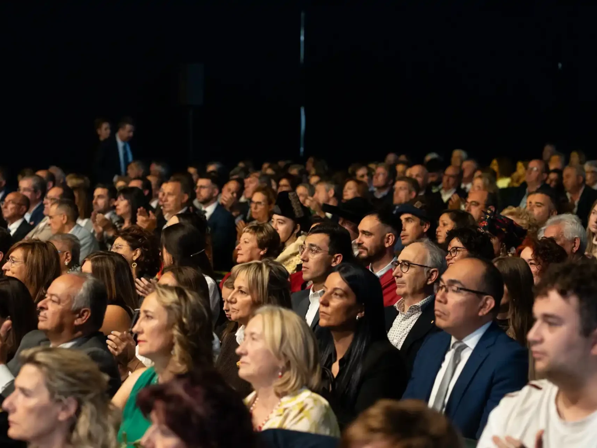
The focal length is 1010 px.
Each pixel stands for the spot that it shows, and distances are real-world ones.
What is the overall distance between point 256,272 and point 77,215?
3.48 meters

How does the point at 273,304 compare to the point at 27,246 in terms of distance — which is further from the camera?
the point at 27,246

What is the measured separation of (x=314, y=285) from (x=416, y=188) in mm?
4324

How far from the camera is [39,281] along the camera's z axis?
5415mm

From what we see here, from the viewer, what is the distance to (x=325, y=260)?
5226mm

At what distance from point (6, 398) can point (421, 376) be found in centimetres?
142

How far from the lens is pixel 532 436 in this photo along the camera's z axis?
2.55 m

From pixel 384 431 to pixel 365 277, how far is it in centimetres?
199

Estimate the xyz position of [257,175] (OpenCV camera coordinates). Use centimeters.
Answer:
(-43, -51, 1064)

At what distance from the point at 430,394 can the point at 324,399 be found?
0.50 m

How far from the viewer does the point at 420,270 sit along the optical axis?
15.6ft

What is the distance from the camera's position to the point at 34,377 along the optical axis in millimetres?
3000

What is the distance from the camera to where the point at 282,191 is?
7.20 metres

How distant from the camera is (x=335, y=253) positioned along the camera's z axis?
5.25 metres

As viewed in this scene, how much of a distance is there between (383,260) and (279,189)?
4322 mm

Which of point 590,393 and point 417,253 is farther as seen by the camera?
point 417,253

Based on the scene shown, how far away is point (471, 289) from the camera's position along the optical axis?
11.9ft

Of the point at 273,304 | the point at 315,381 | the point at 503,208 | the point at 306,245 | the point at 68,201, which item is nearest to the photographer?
the point at 315,381

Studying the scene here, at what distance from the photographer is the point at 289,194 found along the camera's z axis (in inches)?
274

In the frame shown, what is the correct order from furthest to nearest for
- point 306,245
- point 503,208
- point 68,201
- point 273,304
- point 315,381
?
point 503,208, point 68,201, point 306,245, point 273,304, point 315,381

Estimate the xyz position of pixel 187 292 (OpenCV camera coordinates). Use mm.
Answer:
(-427, 264, 3858)

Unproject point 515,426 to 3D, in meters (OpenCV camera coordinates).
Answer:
(0.56, 0.52, 2.60)

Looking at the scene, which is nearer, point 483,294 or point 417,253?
point 483,294
